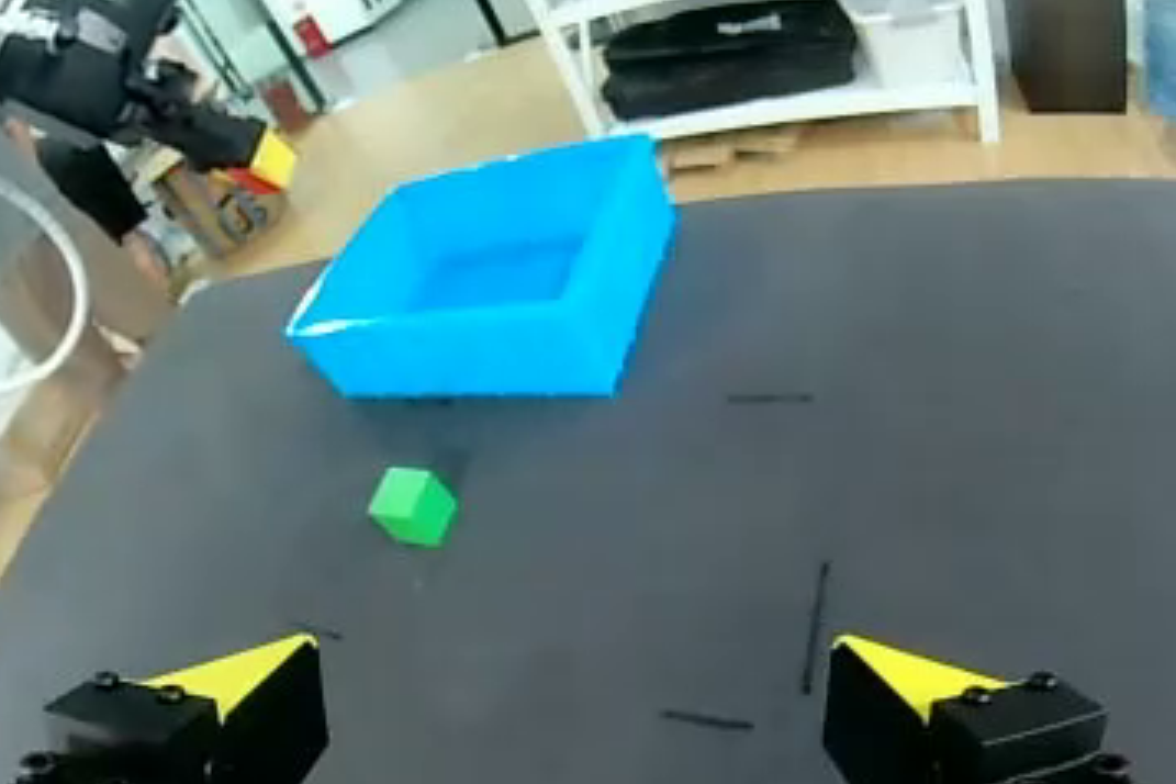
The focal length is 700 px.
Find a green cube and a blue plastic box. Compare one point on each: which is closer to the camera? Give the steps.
Green cube: at (413, 505), depth ≈ 35.0 cm
Blue plastic box: at (499, 275), depth ≈ 50.8 cm
Compare the depths: 35.0 < 50.8
Closer to the camera: green cube
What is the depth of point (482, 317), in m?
0.36
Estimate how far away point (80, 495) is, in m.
0.58
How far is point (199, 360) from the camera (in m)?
0.64
